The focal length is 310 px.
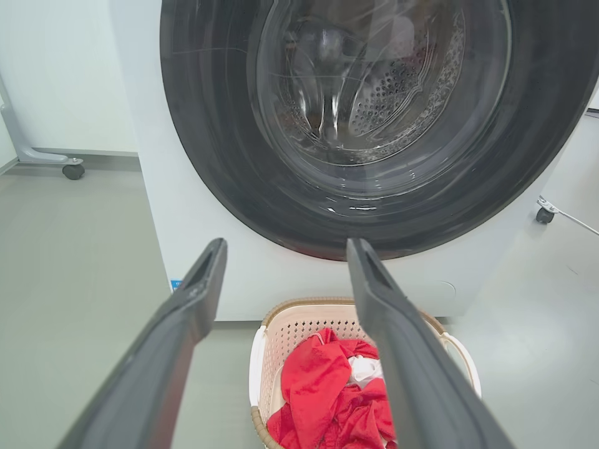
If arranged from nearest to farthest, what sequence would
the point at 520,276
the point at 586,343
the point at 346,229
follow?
the point at 346,229 < the point at 586,343 < the point at 520,276

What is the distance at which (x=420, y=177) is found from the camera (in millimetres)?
452

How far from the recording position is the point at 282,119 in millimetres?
401

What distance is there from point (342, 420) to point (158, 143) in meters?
0.462

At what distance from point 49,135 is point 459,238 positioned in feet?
4.576

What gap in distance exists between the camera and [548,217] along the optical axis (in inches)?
44.15

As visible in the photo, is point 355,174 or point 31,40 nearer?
point 355,174

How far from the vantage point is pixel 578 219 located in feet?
3.839

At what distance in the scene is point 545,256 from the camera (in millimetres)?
960

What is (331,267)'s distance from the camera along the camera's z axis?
1.764ft

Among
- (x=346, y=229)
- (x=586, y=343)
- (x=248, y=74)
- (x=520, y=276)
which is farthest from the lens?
(x=520, y=276)

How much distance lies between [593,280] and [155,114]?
121.1 centimetres

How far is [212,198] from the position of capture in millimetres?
429

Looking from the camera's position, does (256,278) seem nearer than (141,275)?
Yes

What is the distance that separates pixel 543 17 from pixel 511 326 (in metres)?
0.647

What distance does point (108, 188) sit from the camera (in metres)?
1.031

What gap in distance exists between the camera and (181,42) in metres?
0.305

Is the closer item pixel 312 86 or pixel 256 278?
pixel 312 86

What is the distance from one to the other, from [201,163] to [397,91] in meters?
0.275

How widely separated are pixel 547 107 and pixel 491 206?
14.0 cm

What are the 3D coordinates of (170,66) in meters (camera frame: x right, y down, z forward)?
(-0.137, -0.169, 0.319)

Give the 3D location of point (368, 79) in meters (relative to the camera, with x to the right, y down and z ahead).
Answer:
(0.089, -0.187, 0.401)

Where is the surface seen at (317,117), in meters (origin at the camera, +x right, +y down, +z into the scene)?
(0.025, -0.147, 0.424)
